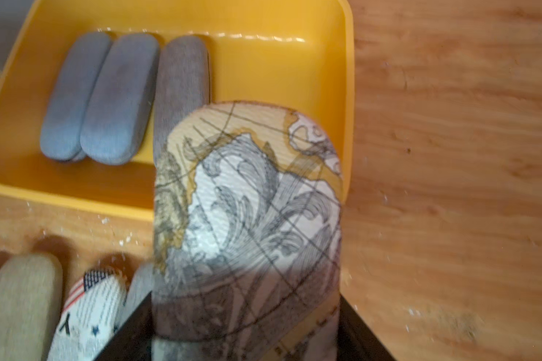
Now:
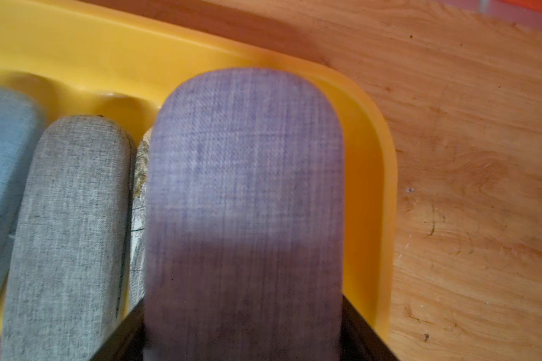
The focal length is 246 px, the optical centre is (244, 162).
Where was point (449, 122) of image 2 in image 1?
[410, 21]
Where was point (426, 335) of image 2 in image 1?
[408, 149]
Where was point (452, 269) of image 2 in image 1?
[423, 108]
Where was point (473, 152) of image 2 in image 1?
[430, 36]
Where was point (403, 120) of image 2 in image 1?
[376, 25]
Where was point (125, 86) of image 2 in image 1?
[199, 28]
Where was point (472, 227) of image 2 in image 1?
[435, 81]
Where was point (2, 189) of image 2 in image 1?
[147, 73]
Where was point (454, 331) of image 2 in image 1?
[429, 145]
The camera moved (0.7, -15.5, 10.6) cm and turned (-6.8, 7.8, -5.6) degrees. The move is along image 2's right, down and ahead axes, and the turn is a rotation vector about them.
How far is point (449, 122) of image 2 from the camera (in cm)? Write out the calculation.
Same point in image 1: (410, 21)
Lens distortion: small, but non-square pixels can throw off triangulation
Depth ≈ 21.6 cm
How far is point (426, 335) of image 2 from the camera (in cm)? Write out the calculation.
Same point in image 1: (408, 149)
Lens distortion: small, but non-square pixels can throw off triangulation
Depth ≈ 18.8 cm
